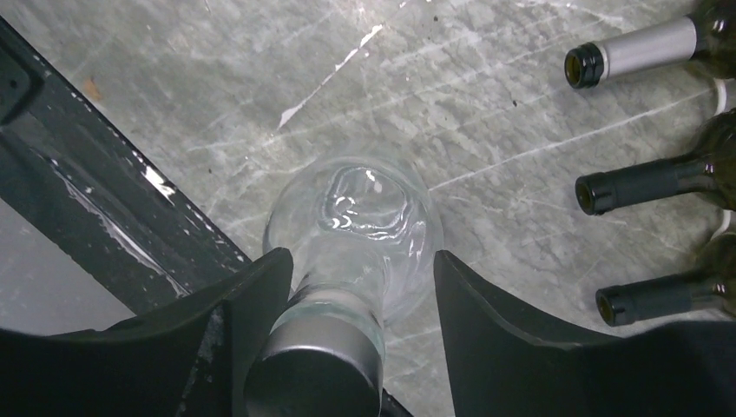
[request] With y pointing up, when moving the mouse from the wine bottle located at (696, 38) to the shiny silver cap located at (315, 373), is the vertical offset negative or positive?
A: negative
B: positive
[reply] A
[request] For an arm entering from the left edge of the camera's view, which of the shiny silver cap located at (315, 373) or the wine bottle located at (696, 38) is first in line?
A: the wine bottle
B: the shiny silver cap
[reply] B
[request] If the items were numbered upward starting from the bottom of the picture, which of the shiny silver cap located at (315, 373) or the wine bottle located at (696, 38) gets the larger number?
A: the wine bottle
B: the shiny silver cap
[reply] A
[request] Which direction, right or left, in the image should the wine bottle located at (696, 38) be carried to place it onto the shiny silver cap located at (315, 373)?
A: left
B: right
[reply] A
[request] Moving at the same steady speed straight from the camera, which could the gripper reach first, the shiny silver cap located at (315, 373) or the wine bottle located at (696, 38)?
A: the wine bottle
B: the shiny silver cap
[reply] B
